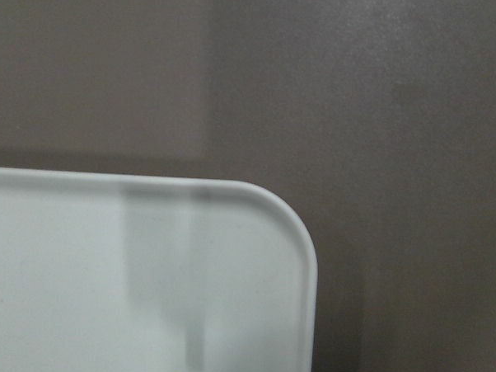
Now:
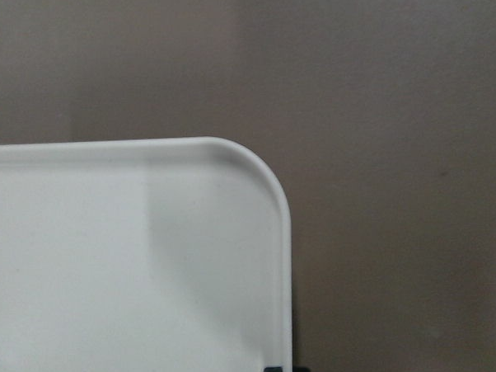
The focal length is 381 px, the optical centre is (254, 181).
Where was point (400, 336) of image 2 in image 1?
out of view
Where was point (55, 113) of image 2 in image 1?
out of view
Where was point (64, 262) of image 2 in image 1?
out of view
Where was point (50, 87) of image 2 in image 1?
out of view
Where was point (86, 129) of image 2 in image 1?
out of view
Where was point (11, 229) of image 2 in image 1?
out of view
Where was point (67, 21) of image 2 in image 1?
out of view
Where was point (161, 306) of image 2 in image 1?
out of view
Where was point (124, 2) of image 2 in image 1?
out of view
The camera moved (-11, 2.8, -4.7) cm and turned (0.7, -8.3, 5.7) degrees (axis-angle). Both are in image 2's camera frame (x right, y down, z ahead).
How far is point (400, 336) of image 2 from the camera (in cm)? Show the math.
Match in image 1: out of view, so can't triangulate
Depth ≈ 22.7 cm
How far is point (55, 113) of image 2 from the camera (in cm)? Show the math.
Match in image 1: out of view, so can't triangulate
Depth ≈ 30.0 cm
